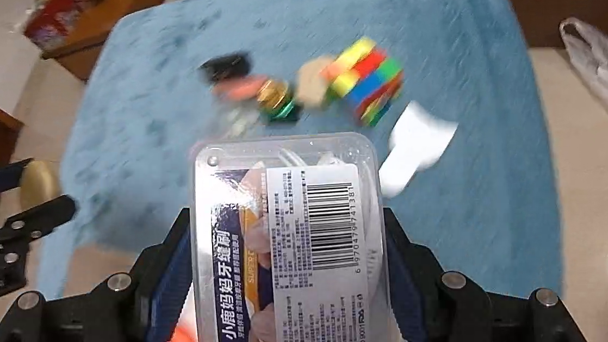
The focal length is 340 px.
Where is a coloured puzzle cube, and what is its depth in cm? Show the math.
Pixel: (365, 78)
Edge pixels: (339, 56), (390, 102)
Span in the image = sqrt((390 - 339)^2 + (102 - 56)^2) = 69 px
Real span ≈ 6.5 cm
Distance = focal length * real span / span in the image = 340 * 6.5 / 69 = 32.0 cm
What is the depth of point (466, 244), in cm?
25.1
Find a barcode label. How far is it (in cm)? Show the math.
Pixel: (329, 200)
Edge pixels: (329, 183), (334, 268)
Span in the image = sqrt((334 - 329)^2 + (268 - 183)^2) = 85 px
Real span ≈ 2.5 cm
Distance = focal length * real span / span in the image = 340 * 2.5 / 85 = 10.0 cm
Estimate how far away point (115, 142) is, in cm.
42.7
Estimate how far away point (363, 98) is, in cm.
28.6
